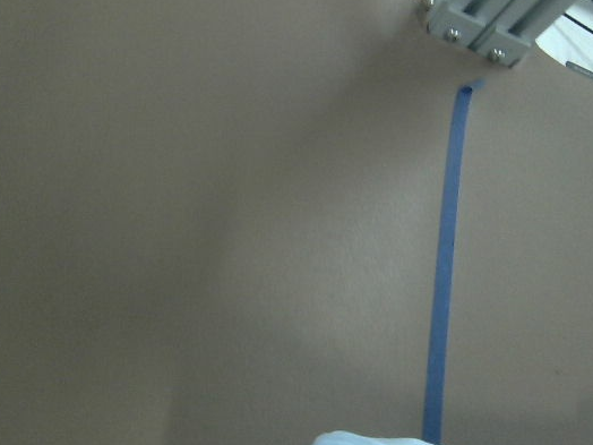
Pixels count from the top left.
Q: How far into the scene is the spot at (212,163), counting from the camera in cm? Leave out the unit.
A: 26.8
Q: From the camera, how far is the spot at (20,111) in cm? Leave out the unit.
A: 24.5
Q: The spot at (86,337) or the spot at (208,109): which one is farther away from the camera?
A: spot at (208,109)
